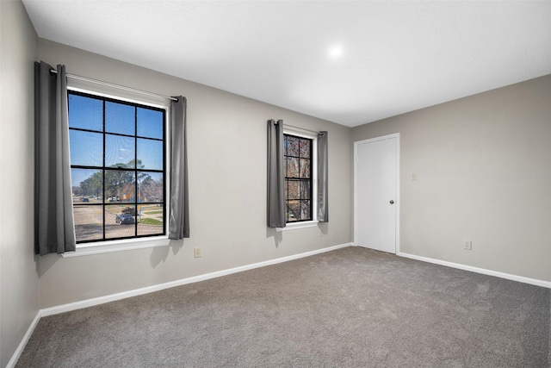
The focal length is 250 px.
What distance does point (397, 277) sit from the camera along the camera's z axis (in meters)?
3.30

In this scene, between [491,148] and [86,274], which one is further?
[491,148]

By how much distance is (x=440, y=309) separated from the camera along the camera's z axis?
238 cm

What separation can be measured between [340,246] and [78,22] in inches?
190

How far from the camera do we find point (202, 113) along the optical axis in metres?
3.21

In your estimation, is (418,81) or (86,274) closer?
(86,274)

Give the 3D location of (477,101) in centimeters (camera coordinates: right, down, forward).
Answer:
(283, -116, 352)

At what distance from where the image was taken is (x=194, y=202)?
3.12m

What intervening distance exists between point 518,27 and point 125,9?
126 inches

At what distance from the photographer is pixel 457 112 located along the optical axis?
146 inches

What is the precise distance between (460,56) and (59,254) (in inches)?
170

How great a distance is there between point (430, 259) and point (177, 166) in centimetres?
399

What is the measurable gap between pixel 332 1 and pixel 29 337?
3.40 metres

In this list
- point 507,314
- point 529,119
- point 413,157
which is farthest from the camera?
point 413,157

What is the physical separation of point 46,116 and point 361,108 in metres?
3.93

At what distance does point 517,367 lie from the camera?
1.61 metres

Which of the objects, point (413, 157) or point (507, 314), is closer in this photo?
point (507, 314)

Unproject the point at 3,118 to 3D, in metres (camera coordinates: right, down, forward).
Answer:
(-1.66, -0.40, 1.53)

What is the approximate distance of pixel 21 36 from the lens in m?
1.85

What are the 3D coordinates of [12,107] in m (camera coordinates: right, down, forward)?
(-1.77, -0.52, 1.69)

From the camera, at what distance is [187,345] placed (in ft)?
6.10

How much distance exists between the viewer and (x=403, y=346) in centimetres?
184

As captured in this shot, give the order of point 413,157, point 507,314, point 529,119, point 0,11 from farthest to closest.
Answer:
1. point 413,157
2. point 529,119
3. point 507,314
4. point 0,11
